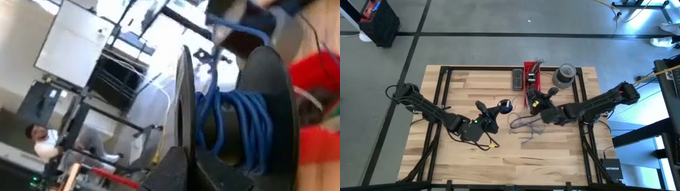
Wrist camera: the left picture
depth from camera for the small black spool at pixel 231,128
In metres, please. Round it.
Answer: The camera sees the small black spool at pixel 231,128 at a depth of 0.12 metres.
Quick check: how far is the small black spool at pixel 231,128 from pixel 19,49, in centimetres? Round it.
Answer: distance from the small black spool at pixel 231,128 to pixel 19,49 is roughly 440 centimetres
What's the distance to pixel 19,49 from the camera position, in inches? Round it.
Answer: Pixel 19,49 has a depth from the camera of 157 inches.
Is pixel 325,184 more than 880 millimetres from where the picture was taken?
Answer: no
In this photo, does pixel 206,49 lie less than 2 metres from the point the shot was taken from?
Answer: no
